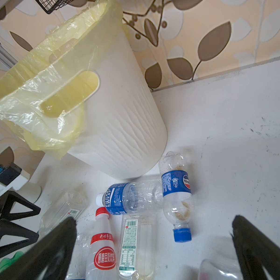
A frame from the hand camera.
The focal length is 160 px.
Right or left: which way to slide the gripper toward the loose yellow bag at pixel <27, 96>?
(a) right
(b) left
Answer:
b
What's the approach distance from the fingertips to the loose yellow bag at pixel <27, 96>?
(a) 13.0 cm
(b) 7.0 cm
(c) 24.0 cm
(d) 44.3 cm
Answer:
a
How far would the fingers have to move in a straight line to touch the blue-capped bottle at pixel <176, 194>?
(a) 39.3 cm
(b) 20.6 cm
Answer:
b
